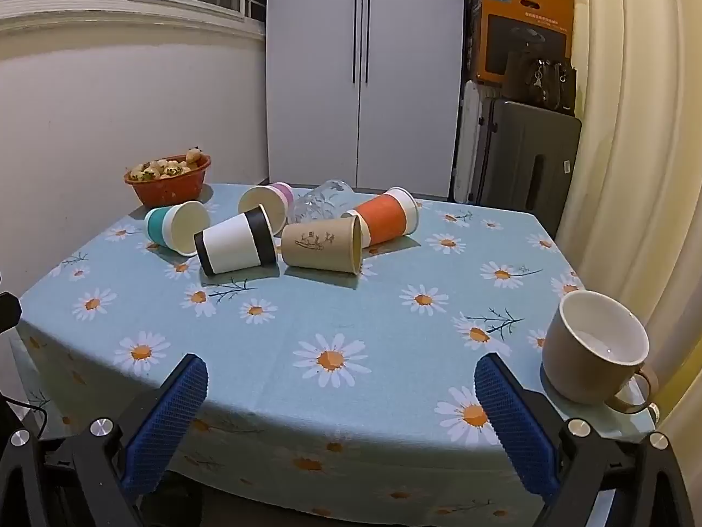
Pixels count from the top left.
If the beige mug at pixel (594,362) and the black-banded white paper cup at pixel (238,242) were towed in a line straight toward the camera, would the beige mug at pixel (594,362) be in front?
Yes

Treating the image as a 2D array with row 0 at the bottom, is the beige mug at pixel (594,362) in a lower-numbered row than the black-banded white paper cup at pixel (238,242)?
Yes

If someone wrongly assumed the black-banded white paper cup at pixel (238,242) and the beige mug at pixel (594,362) were equally far from the camera, would they underestimate or overestimate how big the beige mug at pixel (594,362) is compared with the black-banded white paper cup at pixel (238,242)?
Overestimate

For a person standing opposite the camera and facing it, which side of the brown cup at pixel (329,245) is the beige mug at pixel (594,362) on from their point of view, right or left?
Left

Put a dot at the midpoint of the beige mug at pixel (594,362) and the black-banded white paper cup at pixel (238,242): is the beige mug at pixel (594,362) to the dot's right or left?
Right

